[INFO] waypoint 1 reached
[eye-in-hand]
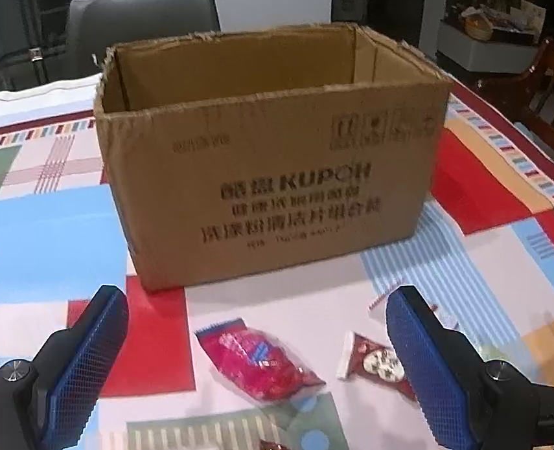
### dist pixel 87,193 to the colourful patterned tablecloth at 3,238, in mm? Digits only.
104

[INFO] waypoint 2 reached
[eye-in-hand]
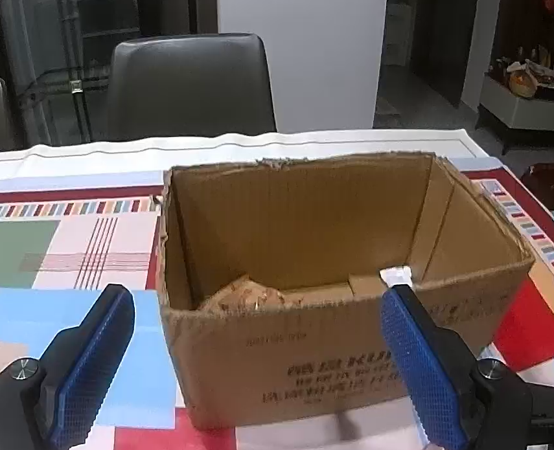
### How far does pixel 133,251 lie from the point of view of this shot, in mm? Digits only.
441

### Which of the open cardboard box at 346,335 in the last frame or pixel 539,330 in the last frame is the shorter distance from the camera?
open cardboard box at 346,335 in the last frame

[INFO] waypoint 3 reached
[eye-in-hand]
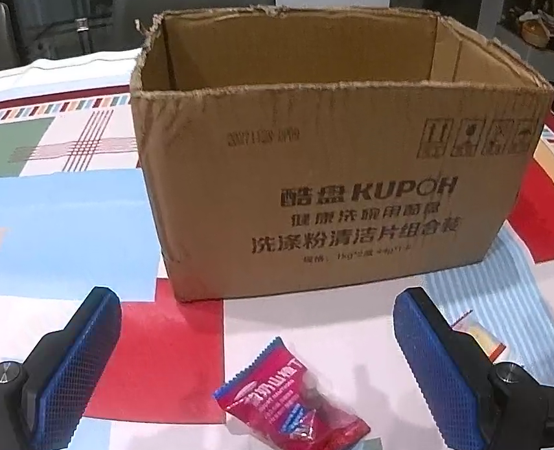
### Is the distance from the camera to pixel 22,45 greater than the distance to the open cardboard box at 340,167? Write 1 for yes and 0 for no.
1

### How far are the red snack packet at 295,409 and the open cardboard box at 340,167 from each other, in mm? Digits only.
124

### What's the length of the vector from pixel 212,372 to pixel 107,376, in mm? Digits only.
67

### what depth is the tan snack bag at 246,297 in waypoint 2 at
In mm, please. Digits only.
322

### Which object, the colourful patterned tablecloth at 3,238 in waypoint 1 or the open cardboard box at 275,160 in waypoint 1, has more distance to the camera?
colourful patterned tablecloth

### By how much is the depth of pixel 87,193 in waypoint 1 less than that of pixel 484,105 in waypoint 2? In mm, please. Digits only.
1877

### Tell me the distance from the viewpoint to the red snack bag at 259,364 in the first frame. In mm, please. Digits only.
226

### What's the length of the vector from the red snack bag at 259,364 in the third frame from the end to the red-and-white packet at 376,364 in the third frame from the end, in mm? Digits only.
76

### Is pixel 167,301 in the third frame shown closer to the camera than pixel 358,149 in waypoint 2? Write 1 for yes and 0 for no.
1

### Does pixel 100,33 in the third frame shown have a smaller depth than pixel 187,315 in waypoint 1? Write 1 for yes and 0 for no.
0

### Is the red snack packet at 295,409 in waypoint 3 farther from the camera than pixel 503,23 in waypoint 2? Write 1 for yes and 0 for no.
0

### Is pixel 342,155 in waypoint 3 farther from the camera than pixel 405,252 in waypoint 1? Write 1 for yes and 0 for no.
0

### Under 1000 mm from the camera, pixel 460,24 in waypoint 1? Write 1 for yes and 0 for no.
0

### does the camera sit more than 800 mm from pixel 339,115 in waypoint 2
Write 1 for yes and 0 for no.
1

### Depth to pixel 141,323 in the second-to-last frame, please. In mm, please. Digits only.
362

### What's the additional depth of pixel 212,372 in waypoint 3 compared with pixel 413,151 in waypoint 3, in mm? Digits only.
37

